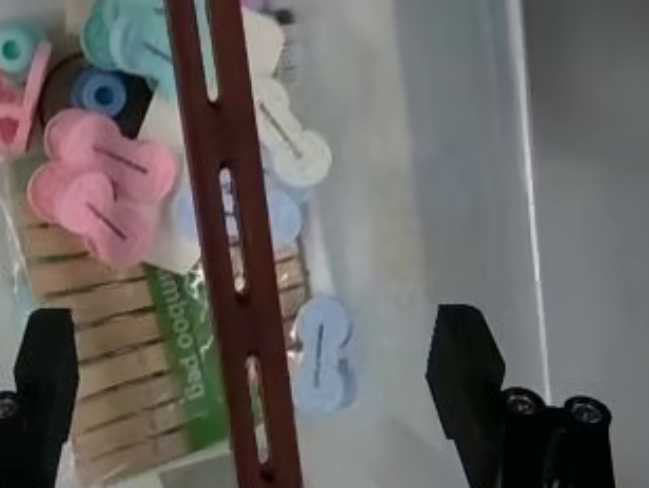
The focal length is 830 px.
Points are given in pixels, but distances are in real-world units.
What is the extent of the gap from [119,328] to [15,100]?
0.105m

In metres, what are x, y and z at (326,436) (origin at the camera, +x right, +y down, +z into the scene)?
(0.000, 0.091, 0.397)

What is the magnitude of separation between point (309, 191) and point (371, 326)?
6.8 cm

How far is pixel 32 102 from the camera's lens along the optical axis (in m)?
0.323

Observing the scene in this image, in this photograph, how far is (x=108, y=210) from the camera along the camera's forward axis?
31.9 cm

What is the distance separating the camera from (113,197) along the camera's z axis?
31.9 cm

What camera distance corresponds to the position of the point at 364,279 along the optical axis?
390mm

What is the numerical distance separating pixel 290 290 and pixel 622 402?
108.6 cm

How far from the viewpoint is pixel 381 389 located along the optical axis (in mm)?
388

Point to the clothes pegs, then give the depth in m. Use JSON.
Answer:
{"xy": [98, 193], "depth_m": 0.313}

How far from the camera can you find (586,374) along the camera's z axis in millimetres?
1325

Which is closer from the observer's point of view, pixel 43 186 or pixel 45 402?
pixel 45 402

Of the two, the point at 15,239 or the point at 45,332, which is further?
the point at 15,239

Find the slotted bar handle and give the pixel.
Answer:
[212, 100]

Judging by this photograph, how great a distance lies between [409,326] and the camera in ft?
1.220

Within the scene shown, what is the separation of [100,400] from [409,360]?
0.444 ft

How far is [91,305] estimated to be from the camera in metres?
0.339

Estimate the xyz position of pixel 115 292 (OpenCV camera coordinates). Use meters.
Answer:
(-0.089, 0.021, 0.345)
